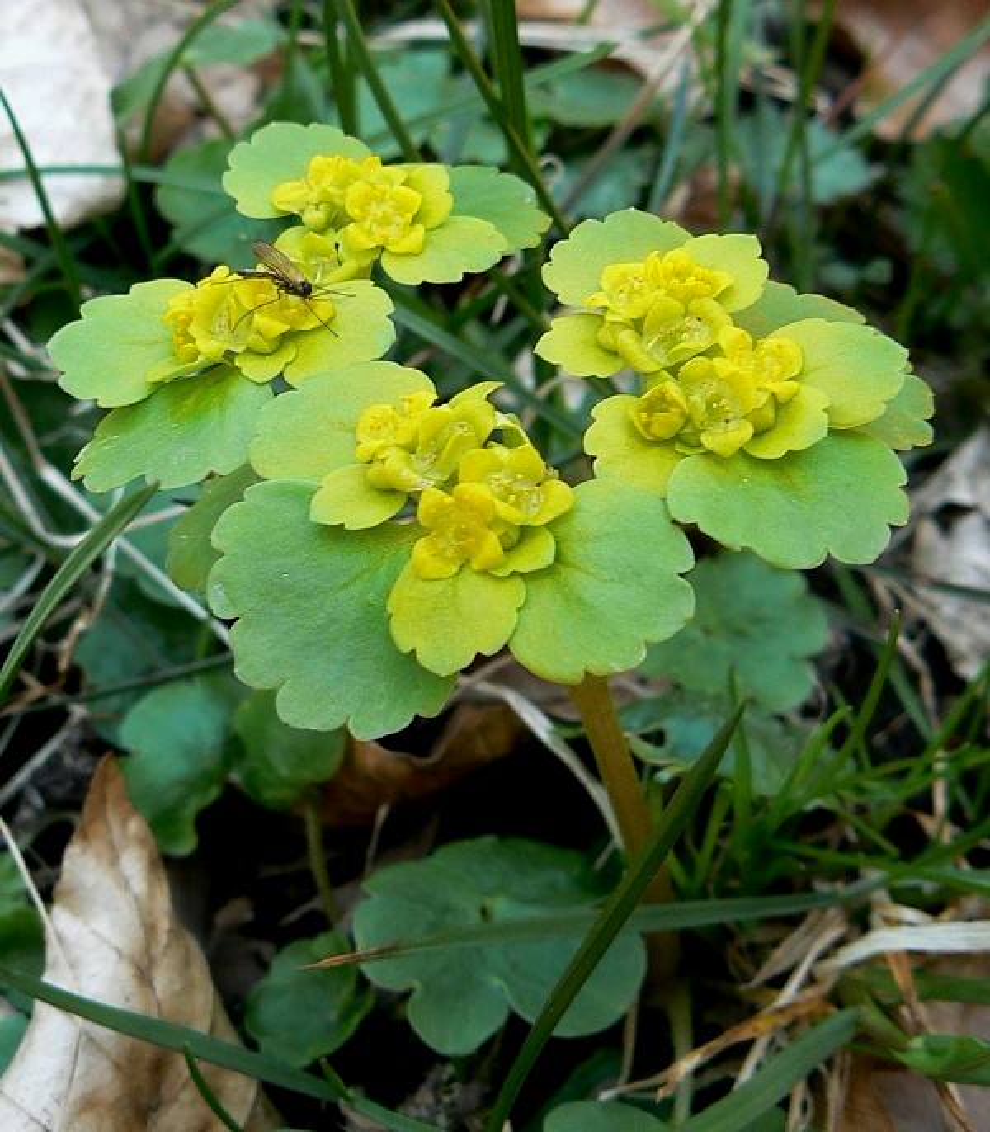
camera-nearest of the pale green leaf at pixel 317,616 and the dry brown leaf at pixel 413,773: the pale green leaf
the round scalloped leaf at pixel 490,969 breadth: 2 cm
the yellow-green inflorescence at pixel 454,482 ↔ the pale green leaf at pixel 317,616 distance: 1 cm
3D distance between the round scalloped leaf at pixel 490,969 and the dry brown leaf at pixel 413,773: 2 cm
